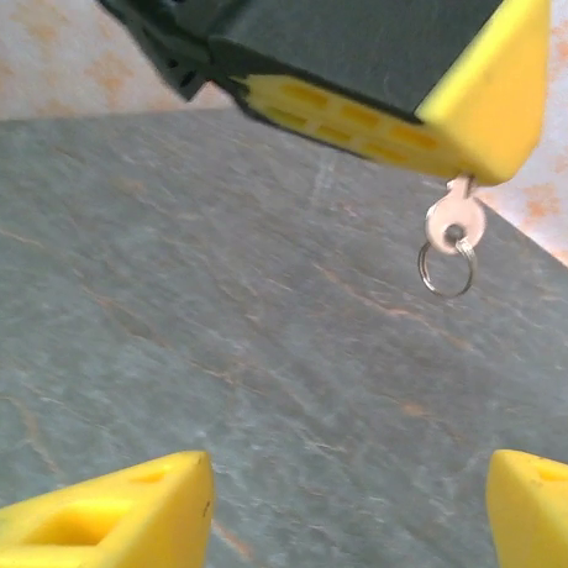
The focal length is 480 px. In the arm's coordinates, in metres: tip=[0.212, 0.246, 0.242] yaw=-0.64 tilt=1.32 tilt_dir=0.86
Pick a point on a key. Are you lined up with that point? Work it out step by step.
Key: pixel (455, 227)
Spot straight below the gripper: below the image
Offset right in the image ≈ 0.019 m
Offset up in the image ≈ 0.050 m
Image right, in the arm's axes = (cos(yaw), sin(yaw)) = (cos(-0.64), sin(-0.64)) = (0.802, -0.597)
Image up, in the arm's axes = (-sin(yaw), cos(yaw)) = (0.597, 0.802)
Move = offset right × image right + offset up × image up = 0.019 × (0.802, -0.597) + 0.050 × (0.597, 0.802) = (0.045, 0.029) m
New position = tip + move = (0.212, 0.246) + (0.045, 0.029) = (0.257, 0.275) m
Distance to move = √(0.045² + 0.029²) = 0.054 m
Lined up (within 0.02 m)? 0.054 ≥ 0.02, so no
